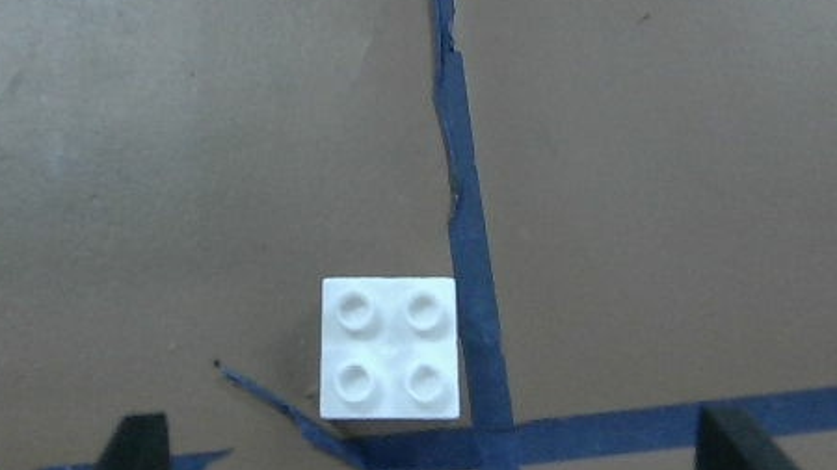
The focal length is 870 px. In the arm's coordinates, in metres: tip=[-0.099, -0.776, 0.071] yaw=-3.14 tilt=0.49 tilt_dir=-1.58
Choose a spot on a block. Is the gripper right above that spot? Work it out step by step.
Block: at (387, 339)
Going straight down, the gripper lands at: (414, 440)
Gap right in the picture ≈ -0.007 m
Gap up in the picture ≈ 0.022 m
Picture right, in the arm's axes = (cos(yaw), sin(yaw)) = (cos(-3.14), sin(-3.14)) = (-1.000, -0.002)
Picture up, in the arm's axes = (-sin(yaw), cos(yaw)) = (0.002, -1.000)
Move = gap right × picture right + gap up × picture up = -0.007 × (-1.000, -0.002) + 0.022 × (0.002, -1.000) = (0.007, -0.022) m
Target = tip + move = (-0.099, -0.776) + (0.007, -0.022) = (-0.092, -0.798) m
Length of the move = √(0.007² + (-0.022)²) = 0.023 m
Lined up (within 0.02 m)? 0.023 ≥ 0.02, so no
